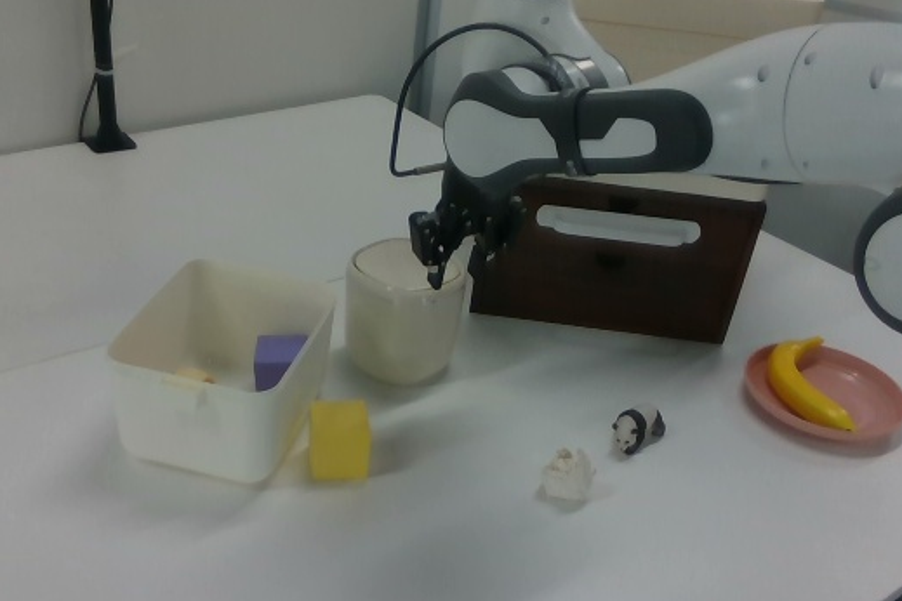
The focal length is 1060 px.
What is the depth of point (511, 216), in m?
1.154
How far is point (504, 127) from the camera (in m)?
0.855
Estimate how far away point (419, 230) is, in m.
1.094
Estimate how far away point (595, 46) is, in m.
0.929
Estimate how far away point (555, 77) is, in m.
0.891
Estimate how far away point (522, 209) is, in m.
1.142
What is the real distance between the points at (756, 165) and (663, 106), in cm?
7.8
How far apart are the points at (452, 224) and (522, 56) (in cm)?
21.6
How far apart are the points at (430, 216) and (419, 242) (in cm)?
3.0
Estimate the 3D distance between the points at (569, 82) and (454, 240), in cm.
26.5
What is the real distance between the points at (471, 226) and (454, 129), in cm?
23.2
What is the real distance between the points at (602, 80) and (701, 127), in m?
0.184
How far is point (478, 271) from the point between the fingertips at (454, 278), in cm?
2.8
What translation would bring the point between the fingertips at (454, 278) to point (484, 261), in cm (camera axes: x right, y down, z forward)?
3.2, -1.8, -1.6
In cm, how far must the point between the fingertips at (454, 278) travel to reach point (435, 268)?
4.7
